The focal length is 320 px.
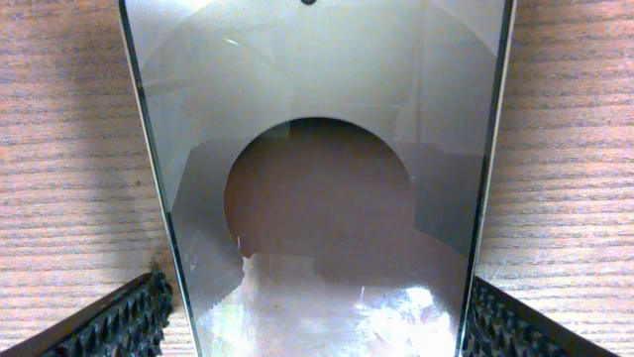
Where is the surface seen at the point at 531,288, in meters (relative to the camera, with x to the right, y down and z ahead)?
(0.063, 0.032, 0.095)

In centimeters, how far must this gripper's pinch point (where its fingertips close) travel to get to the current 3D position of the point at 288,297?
0.8

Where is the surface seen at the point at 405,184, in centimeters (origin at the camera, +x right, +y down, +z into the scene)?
(2.2, 0.1, 8.4)

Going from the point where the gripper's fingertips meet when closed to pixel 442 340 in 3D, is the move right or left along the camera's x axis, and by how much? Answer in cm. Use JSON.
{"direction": "right", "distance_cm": 3.9}

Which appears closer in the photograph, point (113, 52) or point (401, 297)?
point (113, 52)

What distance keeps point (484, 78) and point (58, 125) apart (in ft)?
0.343

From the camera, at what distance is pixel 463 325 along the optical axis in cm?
9.5

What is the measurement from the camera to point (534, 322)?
0.065 meters

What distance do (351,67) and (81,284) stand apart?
0.331 feet

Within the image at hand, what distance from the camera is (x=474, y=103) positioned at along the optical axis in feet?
0.251

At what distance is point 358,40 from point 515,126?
4.4cm

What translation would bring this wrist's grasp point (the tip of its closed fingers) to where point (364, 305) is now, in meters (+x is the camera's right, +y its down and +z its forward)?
(0.014, 0.004, 0.001)

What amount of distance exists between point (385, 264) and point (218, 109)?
61mm

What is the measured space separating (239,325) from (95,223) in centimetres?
5.1

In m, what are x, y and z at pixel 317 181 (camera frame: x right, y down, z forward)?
(-0.001, 0.001, 0.084)

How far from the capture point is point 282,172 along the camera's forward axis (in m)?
0.083

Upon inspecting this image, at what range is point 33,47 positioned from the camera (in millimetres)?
74

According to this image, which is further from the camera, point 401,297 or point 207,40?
point 401,297

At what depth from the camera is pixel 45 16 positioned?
0.071m

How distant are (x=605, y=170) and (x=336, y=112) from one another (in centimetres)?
7.1

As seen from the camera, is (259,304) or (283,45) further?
(259,304)

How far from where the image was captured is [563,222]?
0.286 ft

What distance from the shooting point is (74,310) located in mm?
100

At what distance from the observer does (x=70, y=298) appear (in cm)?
9.9
